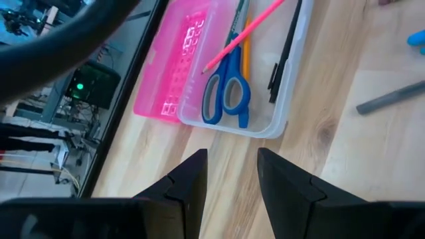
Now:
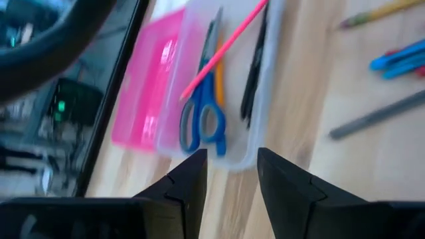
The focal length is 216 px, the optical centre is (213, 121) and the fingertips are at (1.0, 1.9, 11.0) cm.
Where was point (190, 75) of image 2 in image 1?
[217, 48]
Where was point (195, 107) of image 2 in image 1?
[220, 80]
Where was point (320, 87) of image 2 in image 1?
[351, 62]
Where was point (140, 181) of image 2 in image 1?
[159, 151]
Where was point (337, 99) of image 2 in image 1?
[368, 74]
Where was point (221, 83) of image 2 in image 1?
[248, 57]
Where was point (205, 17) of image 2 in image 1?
out of view
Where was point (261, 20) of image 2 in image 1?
out of view
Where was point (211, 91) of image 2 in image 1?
[238, 65]
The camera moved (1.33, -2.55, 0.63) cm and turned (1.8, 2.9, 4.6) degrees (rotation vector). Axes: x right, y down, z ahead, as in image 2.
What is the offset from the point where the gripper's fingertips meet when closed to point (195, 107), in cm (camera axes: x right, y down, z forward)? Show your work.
Match in image 1: (220, 80)
Lens distortion: small
With the camera's turn undone = (220, 80) rotated by (-1.8, -2.9, -4.6) degrees = (206, 87)
Shift in y = 87 - 107 = -20 px
Pixels from centre = 87 - 121 = -34 px
Depth = (focal length * move down - pixels from centre * move ahead) / shift = (216 * (-2.55) - (-34) * 0.63) / (-20) = (-550.8 - (-21.42)) / (-20) = -529.38 / (-20) = 26.5 cm
Right of the camera = (x - centre x) * depth / focal length = (195 - 213) * 26.5 / 216 = -2.2 cm
Down from the camera = (y - centre y) * depth / focal length = (107 - 121) * 26.5 / 216 = -1.7 cm
From the fingertips = (right, down, depth) - fingertips = (-2.2, -1.7, 26.5) - (1.0, 1.9, 11.0) = (-3.2, -3.6, 15.5) cm
Would the fingertips close on that exact spot? no
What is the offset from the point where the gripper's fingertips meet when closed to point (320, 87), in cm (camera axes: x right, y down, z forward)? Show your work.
Match in image 1: (351, 62)
Lens distortion: small
With the camera's turn undone = (351, 62) rotated by (-1.8, -2.9, -4.6) degrees = (330, 61)
Shift in y = 61 - 87 = -26 px
Pixels from centre = 61 - 121 = -60 px
Depth = (focal length * move down - pixels from centre * move ahead) / shift = (216 * (-2.55) - (-60) * 0.63) / (-26) = (-550.8 - (-37.8)) / (-26) = -513 / (-26) = 19.7 cm
Right of the camera = (x - centre x) * depth / focal length = (320 - 213) * 19.7 / 216 = 9.8 cm
Down from the camera = (y - centre y) * depth / focal length = (87 - 121) * 19.7 / 216 = -3.1 cm
From the fingertips = (right, down, depth) - fingertips = (9.8, -3.1, 19.7) - (1.0, 1.9, 11.0) = (8.8, -5.0, 8.7) cm
Would the fingertips close on that exact spot? no
